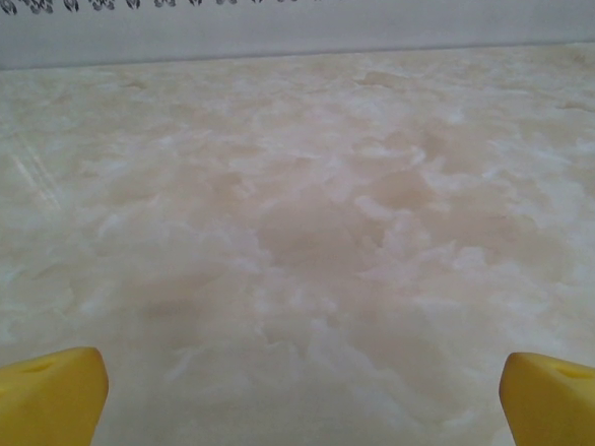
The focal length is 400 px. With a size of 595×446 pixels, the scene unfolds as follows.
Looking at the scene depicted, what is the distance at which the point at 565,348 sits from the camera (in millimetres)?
175

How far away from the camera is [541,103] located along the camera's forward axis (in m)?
0.316

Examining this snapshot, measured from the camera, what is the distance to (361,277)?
0.205 metres

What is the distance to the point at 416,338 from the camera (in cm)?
18.1

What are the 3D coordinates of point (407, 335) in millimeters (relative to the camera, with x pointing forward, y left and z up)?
(182, -50, -52)

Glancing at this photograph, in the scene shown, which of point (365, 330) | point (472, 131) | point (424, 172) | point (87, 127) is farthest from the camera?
point (87, 127)

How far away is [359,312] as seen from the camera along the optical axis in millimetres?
191

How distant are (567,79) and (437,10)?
144 mm

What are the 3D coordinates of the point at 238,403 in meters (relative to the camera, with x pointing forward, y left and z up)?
(0.164, 0.025, -0.075)

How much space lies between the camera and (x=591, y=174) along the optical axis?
0.255 m

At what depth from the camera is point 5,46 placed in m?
0.402

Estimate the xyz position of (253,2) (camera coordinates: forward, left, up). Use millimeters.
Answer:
(393, 44, 217)

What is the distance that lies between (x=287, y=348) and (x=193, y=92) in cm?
25.1

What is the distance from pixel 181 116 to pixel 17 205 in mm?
131

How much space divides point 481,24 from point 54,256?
442 millimetres

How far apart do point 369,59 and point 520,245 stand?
23.9 centimetres

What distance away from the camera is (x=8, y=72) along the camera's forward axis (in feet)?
1.261

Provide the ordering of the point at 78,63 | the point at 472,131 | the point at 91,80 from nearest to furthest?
1. the point at 472,131
2. the point at 91,80
3. the point at 78,63

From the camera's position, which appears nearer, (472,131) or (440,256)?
(440,256)

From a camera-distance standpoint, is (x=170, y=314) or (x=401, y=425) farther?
(x=170, y=314)

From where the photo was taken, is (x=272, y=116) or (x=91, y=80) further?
(x=91, y=80)

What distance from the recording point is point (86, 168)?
27.7 cm

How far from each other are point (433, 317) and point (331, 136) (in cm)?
15.5
